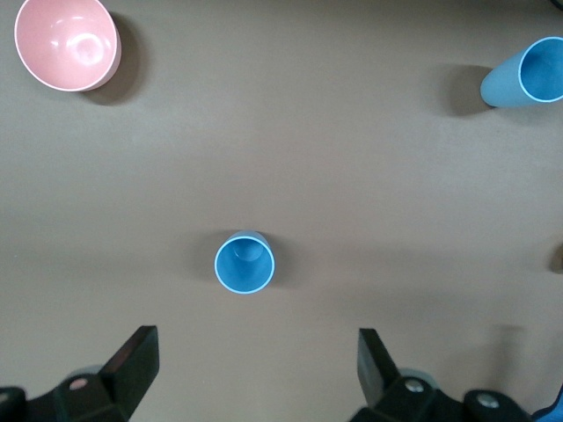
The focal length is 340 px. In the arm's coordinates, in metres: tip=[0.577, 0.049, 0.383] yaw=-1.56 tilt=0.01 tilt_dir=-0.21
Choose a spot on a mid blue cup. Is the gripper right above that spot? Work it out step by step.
Mid blue cup: at (244, 264)
Spot straight below the gripper: (274, 224)
Error right in the image ≈ -0.047 m
Error up in the image ≈ -0.060 m
Image right, in the arm's axes = (cos(yaw), sin(yaw)) = (cos(-1.56), sin(-1.56)) = (0.011, -1.000)
Image up, in the arm's axes = (-sin(yaw), cos(yaw)) = (1.000, 0.011)
Move = error right × image right + error up × image up = -0.047 × (0.011, -1.000) + (-0.060) × (1.000, 0.011) = (-0.061, 0.046) m
Goal = tip + move = (0.577, 0.049) + (-0.061, 0.046) = (0.516, 0.095) m
Distance to move = √((-0.061)² + 0.046²) = 0.076 m
Lined up (within 0.02 m)? 0.076 ≥ 0.02, so no
